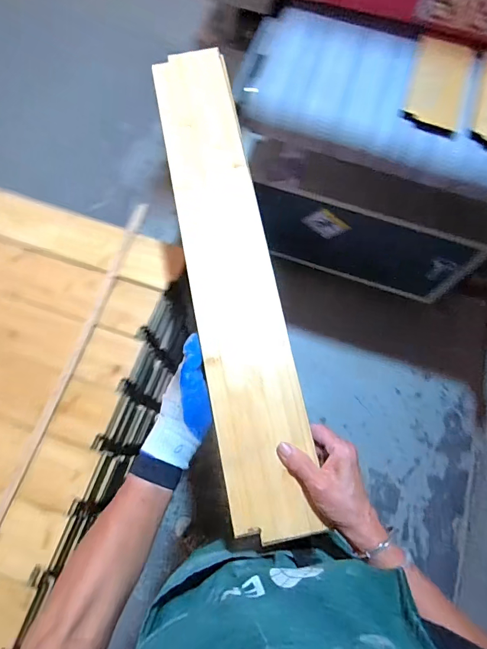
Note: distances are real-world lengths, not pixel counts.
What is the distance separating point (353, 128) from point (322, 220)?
48.5 cm

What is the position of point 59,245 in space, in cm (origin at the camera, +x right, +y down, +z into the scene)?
(-41.4, -17.9, 84.3)

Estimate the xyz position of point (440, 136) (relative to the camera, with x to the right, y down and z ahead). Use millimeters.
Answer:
(418, -401, 799)

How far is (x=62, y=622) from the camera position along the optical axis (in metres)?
0.341

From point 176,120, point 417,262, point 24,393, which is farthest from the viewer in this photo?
point 417,262

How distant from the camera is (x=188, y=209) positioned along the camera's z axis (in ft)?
1.766

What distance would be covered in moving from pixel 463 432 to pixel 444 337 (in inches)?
14.97

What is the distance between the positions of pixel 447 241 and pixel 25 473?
1.375 m

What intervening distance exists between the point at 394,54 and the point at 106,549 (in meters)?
1.106

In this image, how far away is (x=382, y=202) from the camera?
1.292m

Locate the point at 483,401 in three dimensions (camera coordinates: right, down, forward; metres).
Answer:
(0.956, 0.305, 1.497)

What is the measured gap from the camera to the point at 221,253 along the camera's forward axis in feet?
1.729

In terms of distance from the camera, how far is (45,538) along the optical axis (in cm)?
66.4

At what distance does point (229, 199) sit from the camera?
552mm

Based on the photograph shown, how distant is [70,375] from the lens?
0.747 metres

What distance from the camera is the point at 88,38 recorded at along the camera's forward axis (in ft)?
5.943

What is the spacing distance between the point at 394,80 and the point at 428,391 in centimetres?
114.7

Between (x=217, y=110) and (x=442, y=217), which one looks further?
(x=442, y=217)

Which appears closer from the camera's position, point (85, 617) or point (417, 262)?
point (85, 617)

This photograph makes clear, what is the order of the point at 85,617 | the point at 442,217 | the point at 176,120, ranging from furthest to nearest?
the point at 442,217, the point at 176,120, the point at 85,617

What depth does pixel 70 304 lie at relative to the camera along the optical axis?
2.646 ft

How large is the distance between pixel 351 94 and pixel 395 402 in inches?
44.52

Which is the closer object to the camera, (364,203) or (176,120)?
(176,120)
